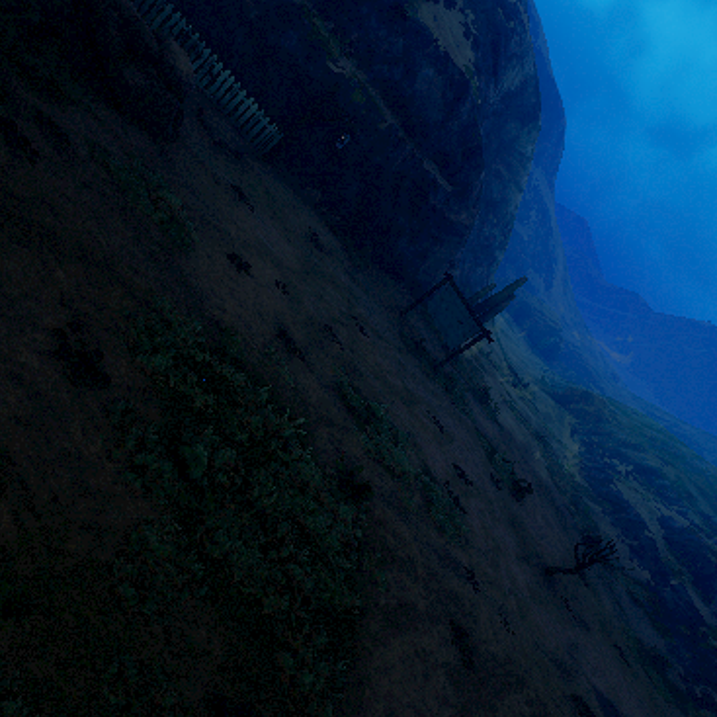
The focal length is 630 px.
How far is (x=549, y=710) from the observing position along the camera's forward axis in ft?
37.1

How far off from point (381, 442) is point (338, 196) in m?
12.2

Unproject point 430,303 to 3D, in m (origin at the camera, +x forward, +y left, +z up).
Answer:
(23.13, -2.42, 1.89)

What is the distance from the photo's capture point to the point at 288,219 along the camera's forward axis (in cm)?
1772

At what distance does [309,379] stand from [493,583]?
5.72 meters

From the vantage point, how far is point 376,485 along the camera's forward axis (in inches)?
440

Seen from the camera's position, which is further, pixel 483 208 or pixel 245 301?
pixel 483 208

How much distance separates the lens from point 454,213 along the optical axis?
28.0m

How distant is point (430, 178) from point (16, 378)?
22.4m

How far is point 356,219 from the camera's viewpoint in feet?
75.2

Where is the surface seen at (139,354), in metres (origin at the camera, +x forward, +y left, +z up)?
(7.37, 2.70, 0.05)

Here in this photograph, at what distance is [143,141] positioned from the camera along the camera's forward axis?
1203 cm

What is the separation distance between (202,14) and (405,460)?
1592cm

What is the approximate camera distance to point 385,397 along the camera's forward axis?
49.8 feet

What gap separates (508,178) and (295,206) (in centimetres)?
3132

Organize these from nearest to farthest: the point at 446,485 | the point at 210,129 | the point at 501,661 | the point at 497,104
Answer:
the point at 501,661 → the point at 446,485 → the point at 210,129 → the point at 497,104

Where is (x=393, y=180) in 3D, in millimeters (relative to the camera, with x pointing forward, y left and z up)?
(24182, -1144, 6556)

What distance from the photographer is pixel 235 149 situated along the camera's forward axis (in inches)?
677

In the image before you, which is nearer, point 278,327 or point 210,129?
point 278,327

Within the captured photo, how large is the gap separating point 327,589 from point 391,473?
467cm

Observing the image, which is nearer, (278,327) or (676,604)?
(278,327)

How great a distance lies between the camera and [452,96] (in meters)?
27.6

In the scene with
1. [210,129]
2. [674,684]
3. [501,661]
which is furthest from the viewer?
[674,684]
